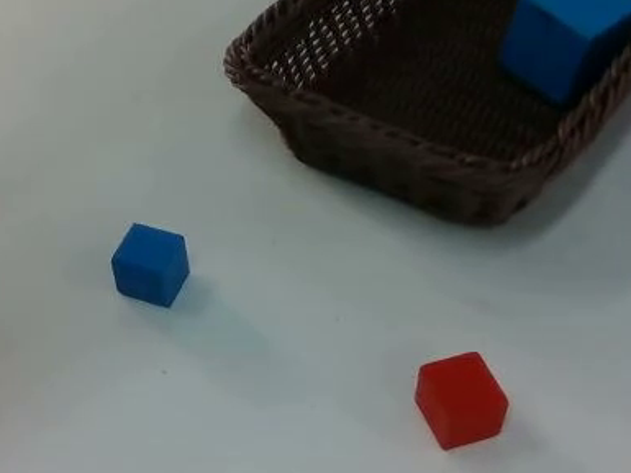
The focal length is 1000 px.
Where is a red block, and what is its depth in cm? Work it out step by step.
Location: (461, 400)
Opposite edges: (447, 358), (475, 441)
Span in pixels = √((475 - 447)² + (441 - 358)²) = 88 px
Physical span ≈ 3.8 cm
Distance = focal length × physical span / span in pixels = 1000 × 3.8 / 88 = 43.2 cm
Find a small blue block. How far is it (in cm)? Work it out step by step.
Location: (148, 264)
Opposite edges: (113, 254), (187, 275)
Span in pixels = √((187 - 113)² + (275 - 254)²) = 77 px
Physical span ≈ 4.1 cm
Distance = focal length × physical span / span in pixels = 1000 × 4.1 / 77 = 53.2 cm
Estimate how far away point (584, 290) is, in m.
0.511
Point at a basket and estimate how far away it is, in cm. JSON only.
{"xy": [374, 69], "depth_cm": 61.7}
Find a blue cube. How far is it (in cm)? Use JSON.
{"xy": [574, 20], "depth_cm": 54.8}
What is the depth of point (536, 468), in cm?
44.5
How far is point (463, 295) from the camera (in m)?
0.512
